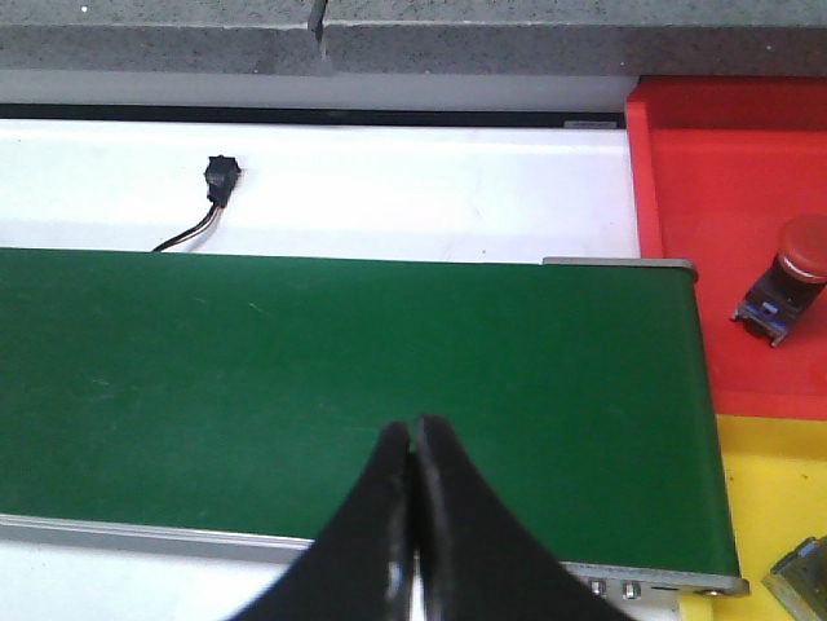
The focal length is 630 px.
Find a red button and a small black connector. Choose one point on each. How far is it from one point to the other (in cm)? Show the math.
Red button: pixel (803, 239), depth ≈ 32.4 cm
Small black connector: pixel (222, 174), depth ≈ 46.8 cm
Difference in the image plane ≈ 34.1 cm
Depth difference = 46.8 - 32.4 = 14.4 cm
Distance = sqrt(difference in the image plane^2 + depth difference^2) = sqrt(34.1^2 + 14.4^2) = 37.0 cm
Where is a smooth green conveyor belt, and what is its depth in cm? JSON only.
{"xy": [188, 391], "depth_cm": 31.7}
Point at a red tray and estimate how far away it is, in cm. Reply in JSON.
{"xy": [728, 152], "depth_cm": 45.6}
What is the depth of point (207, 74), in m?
0.481
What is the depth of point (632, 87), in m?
0.447
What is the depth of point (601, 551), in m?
0.264
